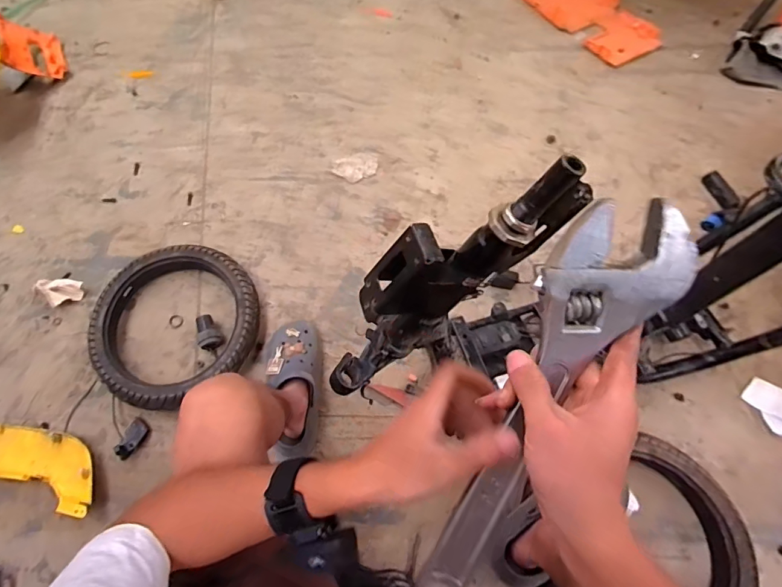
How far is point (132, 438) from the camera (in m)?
0.864
